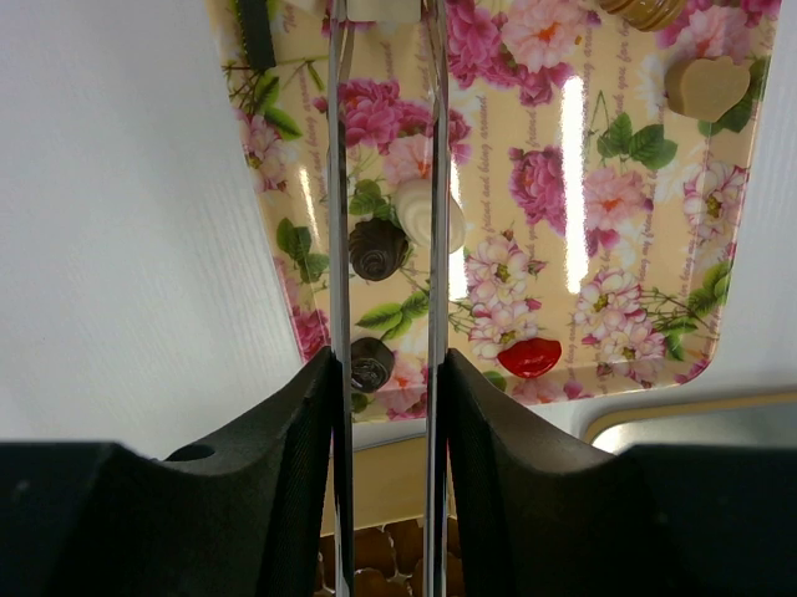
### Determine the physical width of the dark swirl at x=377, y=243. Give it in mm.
28 millimetres

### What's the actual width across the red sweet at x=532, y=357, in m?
0.020 metres

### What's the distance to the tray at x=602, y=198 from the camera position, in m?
0.226 metres

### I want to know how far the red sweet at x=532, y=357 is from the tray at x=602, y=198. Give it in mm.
87 millimetres

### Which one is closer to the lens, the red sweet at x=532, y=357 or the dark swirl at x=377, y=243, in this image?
the dark swirl

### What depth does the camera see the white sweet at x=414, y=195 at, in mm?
219 millimetres

